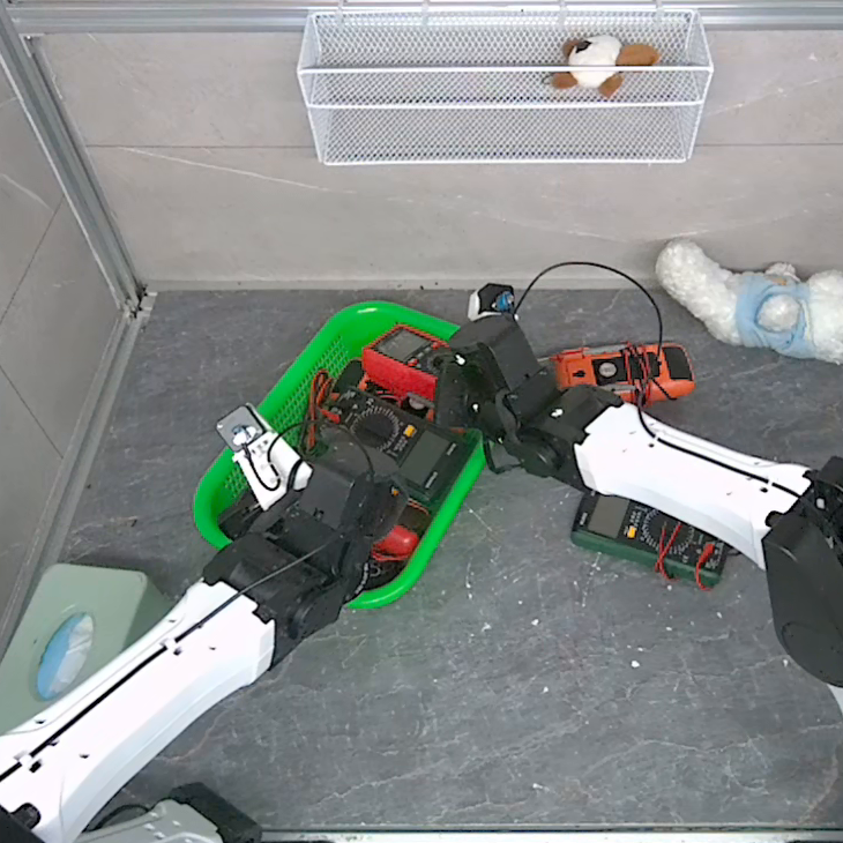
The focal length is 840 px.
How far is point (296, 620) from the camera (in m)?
0.58
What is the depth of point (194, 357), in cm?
115.2
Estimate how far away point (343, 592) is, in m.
0.62
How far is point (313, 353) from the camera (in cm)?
104.0
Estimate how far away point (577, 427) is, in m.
0.67
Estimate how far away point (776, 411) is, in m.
1.09
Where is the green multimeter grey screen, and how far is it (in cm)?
(405, 447), 95.7 cm
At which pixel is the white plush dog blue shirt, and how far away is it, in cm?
(740, 307), 109.7 cm
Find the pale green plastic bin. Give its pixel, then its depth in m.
(79, 617), 0.839 m
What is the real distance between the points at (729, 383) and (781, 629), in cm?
57.8
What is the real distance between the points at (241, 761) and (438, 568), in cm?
27.4
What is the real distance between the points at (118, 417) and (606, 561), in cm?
64.6
